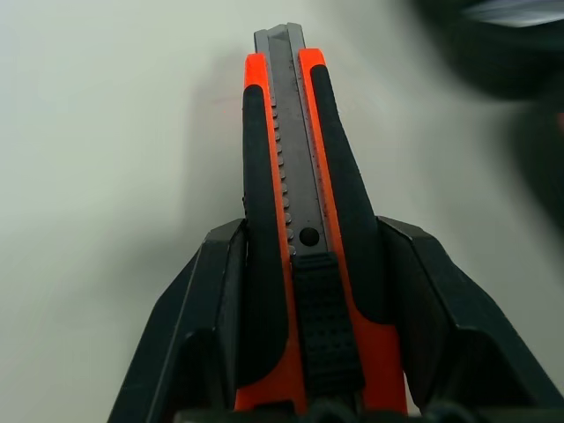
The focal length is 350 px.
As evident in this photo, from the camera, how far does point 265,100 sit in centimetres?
11.4

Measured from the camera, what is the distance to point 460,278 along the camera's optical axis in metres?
0.065

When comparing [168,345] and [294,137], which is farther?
[294,137]

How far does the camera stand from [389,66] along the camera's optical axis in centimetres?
13.3

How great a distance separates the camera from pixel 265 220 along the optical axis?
8.8 centimetres

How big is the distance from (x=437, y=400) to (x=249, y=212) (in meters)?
0.058

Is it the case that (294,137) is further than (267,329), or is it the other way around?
(294,137)

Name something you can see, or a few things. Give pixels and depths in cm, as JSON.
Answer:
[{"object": "utility knife", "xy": [300, 220], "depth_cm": 9.2}]

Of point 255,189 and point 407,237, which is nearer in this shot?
point 407,237

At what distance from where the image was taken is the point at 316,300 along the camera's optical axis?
7.7 centimetres

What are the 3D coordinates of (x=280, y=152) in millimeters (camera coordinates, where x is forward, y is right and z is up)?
(104, 0, 18)

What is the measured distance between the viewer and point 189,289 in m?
0.064

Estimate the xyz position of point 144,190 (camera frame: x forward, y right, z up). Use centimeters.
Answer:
(11.2, -4.5, 0.7)

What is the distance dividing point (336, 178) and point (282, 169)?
1.7 centimetres

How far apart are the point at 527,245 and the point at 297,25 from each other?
0.365ft

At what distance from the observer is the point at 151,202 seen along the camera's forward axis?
0.110 m

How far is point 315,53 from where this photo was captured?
4.93 inches
